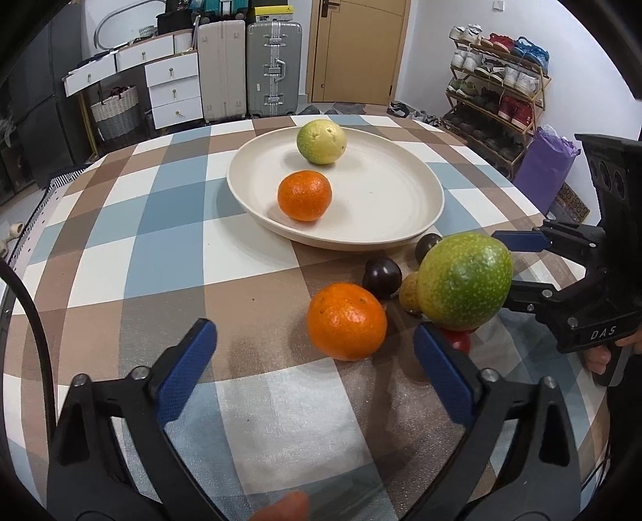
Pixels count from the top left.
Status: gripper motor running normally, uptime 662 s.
Camera distance of the yellow-green fruit at (321, 137)? Measure in meters.
0.235m
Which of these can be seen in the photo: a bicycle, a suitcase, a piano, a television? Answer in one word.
Suitcase
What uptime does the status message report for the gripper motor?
662 s
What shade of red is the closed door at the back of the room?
It's not red; it's tan-brown
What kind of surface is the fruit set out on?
A table with a checked cloth
The shoe rack at (498, 92) — depth? Measure in meters.
1.116m
